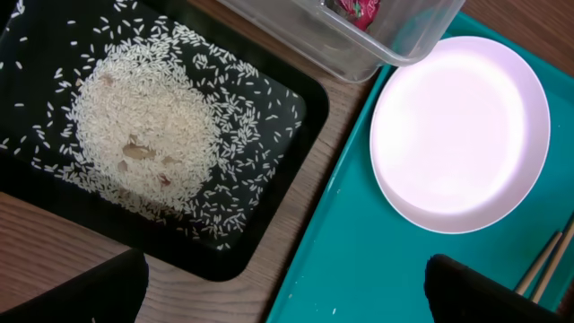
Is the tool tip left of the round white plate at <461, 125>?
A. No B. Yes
B. Yes

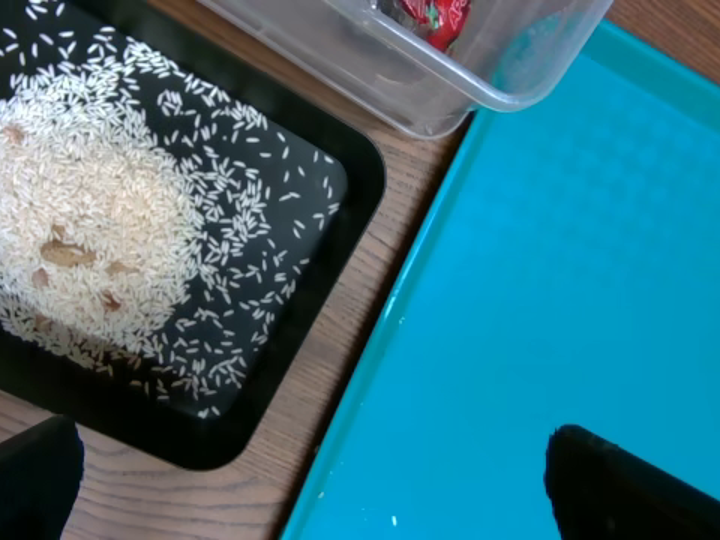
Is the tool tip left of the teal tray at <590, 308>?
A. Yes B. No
A. Yes

